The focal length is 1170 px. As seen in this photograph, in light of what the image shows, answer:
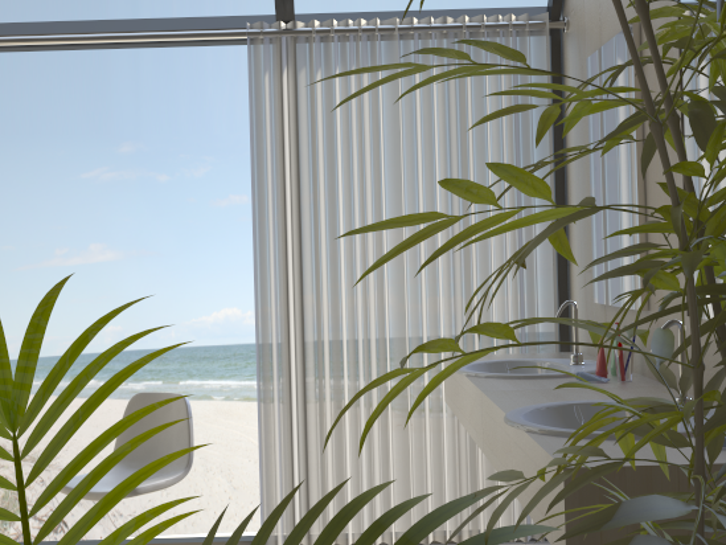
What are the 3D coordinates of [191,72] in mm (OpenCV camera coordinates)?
(-2207, -2571, 14917)

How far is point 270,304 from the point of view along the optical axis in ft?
15.1

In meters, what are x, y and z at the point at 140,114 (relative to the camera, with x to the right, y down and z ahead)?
(-2.84, -2.02, 14.85)

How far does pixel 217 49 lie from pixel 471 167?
35.6 feet

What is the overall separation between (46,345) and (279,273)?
10.7m

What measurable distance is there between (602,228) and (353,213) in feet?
3.39

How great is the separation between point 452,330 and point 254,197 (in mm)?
940

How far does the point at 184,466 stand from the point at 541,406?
180cm

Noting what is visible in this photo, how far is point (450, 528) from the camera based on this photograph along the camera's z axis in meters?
4.68

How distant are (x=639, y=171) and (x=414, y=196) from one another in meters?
1.23

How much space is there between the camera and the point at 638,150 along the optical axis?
3534 millimetres

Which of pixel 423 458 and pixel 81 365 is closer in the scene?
pixel 423 458

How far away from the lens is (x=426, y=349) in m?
0.90

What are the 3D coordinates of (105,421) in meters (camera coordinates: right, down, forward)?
(-3.27, 1.89, 14.81)

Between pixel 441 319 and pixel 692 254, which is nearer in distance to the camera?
pixel 692 254

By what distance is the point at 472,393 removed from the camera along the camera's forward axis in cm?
357

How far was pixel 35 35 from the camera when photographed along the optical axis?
4.67 m

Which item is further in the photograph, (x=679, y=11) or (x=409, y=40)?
(x=409, y=40)

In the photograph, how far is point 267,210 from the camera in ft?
15.0

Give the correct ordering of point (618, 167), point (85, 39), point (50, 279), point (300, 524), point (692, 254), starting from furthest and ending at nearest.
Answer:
1. point (50, 279)
2. point (85, 39)
3. point (618, 167)
4. point (300, 524)
5. point (692, 254)

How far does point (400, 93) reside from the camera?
462 cm

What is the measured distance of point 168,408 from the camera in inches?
173

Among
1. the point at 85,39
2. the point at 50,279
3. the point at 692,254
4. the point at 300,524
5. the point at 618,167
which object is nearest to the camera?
the point at 692,254
